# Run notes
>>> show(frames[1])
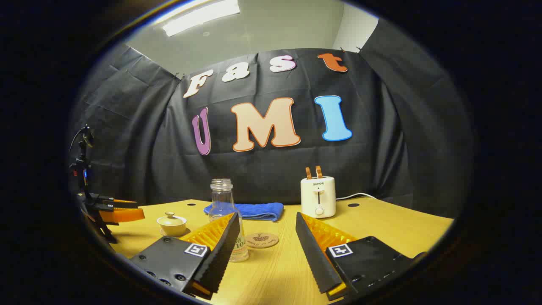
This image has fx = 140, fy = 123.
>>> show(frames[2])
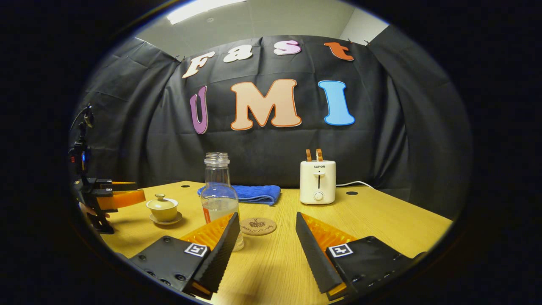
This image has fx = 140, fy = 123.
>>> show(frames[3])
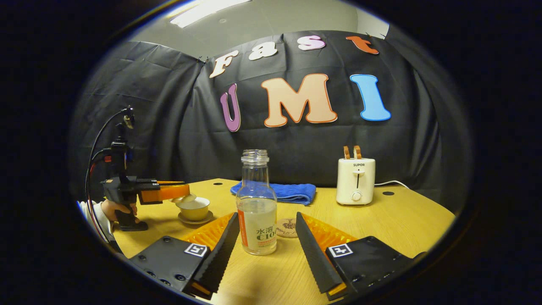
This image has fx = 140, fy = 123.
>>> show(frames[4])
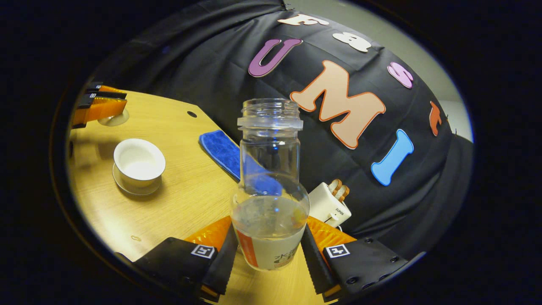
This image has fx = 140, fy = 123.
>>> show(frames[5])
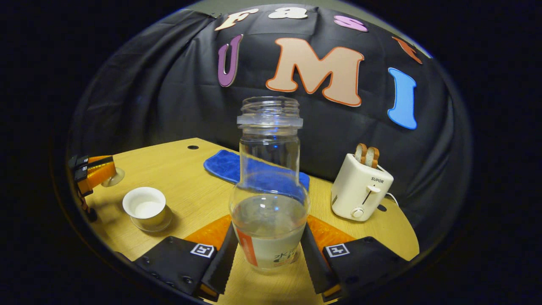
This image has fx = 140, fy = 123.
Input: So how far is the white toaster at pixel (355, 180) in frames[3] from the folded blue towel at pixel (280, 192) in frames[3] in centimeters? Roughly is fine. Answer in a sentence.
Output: A string stretched from the white toaster at pixel (355, 180) in frames[3] to the folded blue towel at pixel (280, 192) in frames[3] would measure 28 centimetres.
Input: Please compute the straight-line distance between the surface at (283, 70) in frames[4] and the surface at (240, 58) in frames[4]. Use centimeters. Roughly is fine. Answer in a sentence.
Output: Going straight from the surface at (283, 70) in frames[4] to the surface at (240, 58) in frames[4] covers 31 centimetres.
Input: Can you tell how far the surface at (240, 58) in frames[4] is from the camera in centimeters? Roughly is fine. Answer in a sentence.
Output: The surface at (240, 58) in frames[4] sits 58 centimetres from the camera.
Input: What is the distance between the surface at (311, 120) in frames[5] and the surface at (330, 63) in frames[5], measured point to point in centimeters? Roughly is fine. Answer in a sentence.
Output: The Euclidean distance from the surface at (311, 120) in frames[5] to the surface at (330, 63) in frames[5] measures 30 centimetres.
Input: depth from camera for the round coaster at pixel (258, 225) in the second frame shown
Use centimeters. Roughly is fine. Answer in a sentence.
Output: Relative to the camera, the round coaster at pixel (258, 225) in the second frame shown sits at a depth of 28 centimetres.
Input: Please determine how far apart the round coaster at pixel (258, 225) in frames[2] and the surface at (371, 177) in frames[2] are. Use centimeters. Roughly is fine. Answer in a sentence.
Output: The round coaster at pixel (258, 225) in frames[2] and the surface at (371, 177) in frames[2] are 62 centimetres apart.
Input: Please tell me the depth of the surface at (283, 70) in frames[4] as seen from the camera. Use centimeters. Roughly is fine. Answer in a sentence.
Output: Relative to the camera, the surface at (283, 70) in frames[4] sits at a depth of 53 centimetres.
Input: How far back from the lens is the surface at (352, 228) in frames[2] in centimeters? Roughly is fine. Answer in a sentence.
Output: The camera is separated from the surface at (352, 228) in frames[2] by 22 centimetres.
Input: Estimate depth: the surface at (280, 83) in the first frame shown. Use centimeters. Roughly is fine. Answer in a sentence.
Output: In camera coordinates, the surface at (280, 83) in the first frame shown has a depth of 75 centimetres.
